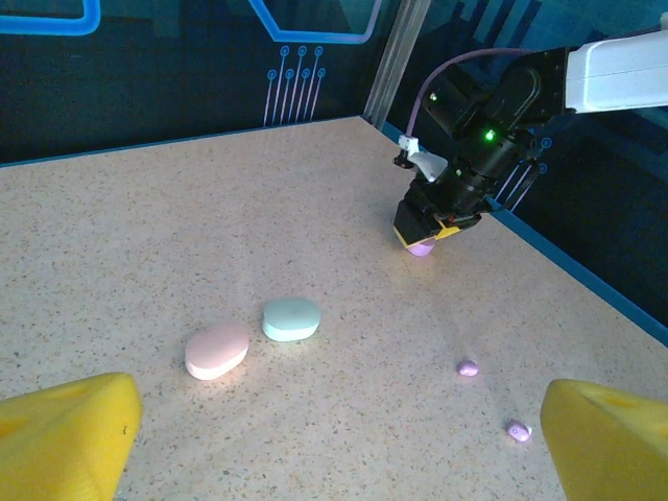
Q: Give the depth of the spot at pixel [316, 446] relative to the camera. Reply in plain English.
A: Looking through the camera, the spot at pixel [316, 446] is about 34.5cm away.
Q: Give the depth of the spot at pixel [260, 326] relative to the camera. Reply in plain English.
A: Looking through the camera, the spot at pixel [260, 326] is about 41.8cm away.
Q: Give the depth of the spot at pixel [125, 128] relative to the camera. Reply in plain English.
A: Looking through the camera, the spot at pixel [125, 128] is about 58.2cm away.
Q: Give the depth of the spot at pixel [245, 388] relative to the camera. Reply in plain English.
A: Looking through the camera, the spot at pixel [245, 388] is about 36.5cm away.
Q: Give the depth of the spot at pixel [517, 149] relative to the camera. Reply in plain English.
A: Looking through the camera, the spot at pixel [517, 149] is about 42.2cm away.
